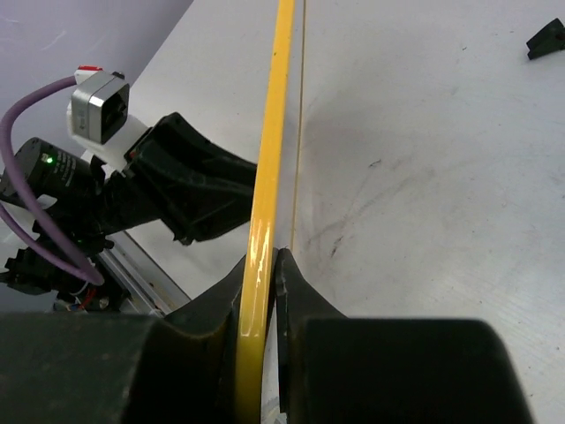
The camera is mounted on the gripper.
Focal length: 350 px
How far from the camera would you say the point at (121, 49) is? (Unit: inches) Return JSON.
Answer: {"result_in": 29.8}
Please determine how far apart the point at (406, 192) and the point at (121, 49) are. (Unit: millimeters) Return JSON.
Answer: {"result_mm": 707}
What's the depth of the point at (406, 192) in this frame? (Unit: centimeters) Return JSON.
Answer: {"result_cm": 38.7}
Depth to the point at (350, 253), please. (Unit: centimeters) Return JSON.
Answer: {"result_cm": 39.1}
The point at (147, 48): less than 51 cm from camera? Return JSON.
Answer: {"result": false}
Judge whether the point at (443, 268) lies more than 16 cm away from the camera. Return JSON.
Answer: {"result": true}
